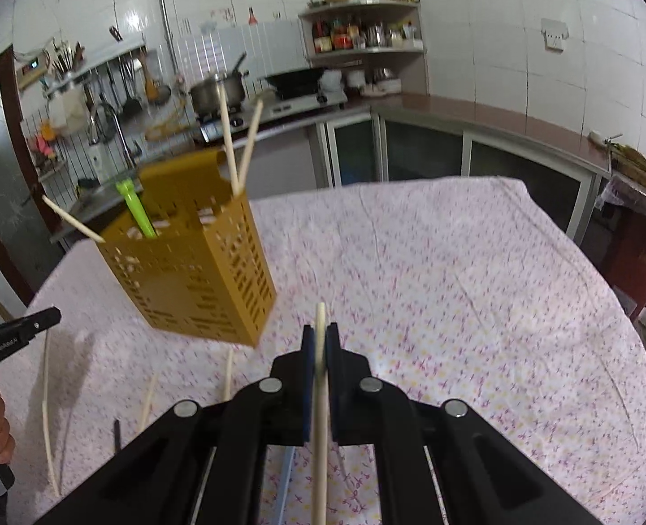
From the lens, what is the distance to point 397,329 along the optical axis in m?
0.25

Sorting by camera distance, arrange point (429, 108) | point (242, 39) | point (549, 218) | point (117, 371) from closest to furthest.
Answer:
1. point (117, 371)
2. point (549, 218)
3. point (429, 108)
4. point (242, 39)

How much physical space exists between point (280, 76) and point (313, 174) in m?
0.53

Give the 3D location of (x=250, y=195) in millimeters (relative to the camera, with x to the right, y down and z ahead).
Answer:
(-317, -294, 1155)

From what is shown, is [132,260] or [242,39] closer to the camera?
[132,260]

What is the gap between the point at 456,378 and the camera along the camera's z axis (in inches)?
7.75

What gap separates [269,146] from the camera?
109.3 cm

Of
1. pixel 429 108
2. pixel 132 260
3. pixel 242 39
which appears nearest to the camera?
pixel 132 260

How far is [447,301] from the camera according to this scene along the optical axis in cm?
26.2

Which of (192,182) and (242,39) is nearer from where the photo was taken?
(192,182)

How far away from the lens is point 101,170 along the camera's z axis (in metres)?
1.02

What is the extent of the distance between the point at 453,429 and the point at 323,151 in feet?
4.17

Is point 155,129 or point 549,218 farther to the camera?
point 155,129

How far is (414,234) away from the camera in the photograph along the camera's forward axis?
352 millimetres

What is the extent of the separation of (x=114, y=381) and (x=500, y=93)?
5.899 feet

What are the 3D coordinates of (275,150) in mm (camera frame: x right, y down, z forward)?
(-207, -486, 1117)

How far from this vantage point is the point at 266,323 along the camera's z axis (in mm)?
277

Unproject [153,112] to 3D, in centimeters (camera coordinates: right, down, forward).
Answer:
(-88.6, -78.2, 108.3)

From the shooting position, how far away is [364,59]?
58.32 inches

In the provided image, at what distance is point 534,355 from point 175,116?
64.82 inches

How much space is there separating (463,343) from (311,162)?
1199 mm

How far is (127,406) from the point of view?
203mm

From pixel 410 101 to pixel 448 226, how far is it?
124.1 centimetres
